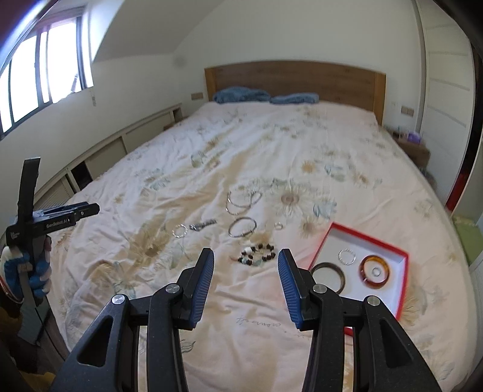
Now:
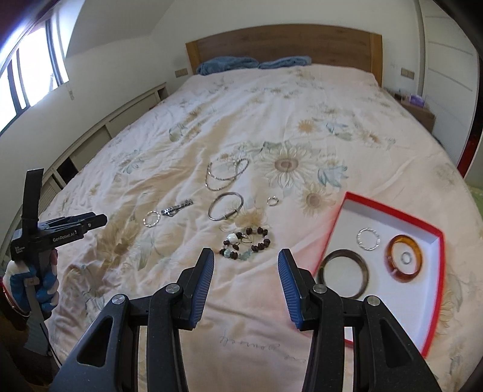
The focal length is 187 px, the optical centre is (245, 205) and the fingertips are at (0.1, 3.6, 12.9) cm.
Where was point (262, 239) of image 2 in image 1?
[270, 253]
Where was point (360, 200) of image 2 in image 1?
[342, 229]
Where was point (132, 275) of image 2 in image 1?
[164, 273]
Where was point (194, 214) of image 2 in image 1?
[218, 231]
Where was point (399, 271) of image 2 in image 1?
[369, 280]
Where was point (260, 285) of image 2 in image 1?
[268, 284]
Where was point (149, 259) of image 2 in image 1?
[180, 262]
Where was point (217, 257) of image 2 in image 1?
[235, 263]
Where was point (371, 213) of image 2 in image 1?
[350, 238]
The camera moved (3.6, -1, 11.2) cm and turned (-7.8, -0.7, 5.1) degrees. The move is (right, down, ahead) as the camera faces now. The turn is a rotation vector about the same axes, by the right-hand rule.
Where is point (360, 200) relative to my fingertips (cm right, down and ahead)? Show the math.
Match in image 1: (342, 229)
Lens distortion: too large to triangulate
Depth ≈ 25.6 cm
Right of the camera ≈ 18.1 cm
Down from the camera ≈ -0.8 cm
Offset = (right, down, depth) - fingertips = (18.1, -0.8, 25.6) - (0.1, 3.6, 12.9) = (18.0, -4.4, 12.7) cm
Would closing now pinch that exact spot? no
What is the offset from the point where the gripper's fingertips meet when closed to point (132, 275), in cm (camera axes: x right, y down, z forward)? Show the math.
Match in image 1: (164, 273)
Lens distortion: too large to triangulate
Depth ≈ 26.3 cm
Right of the camera ≈ -19.5 cm
Down from the camera ≈ 12.1 cm
Offset = (right, down, depth) - fingertips = (-19.5, 12.1, 26.3) - (0.1, 3.6, 12.9) = (-19.6, 8.5, 13.4) cm
Would closing now pinch that exact spot? no
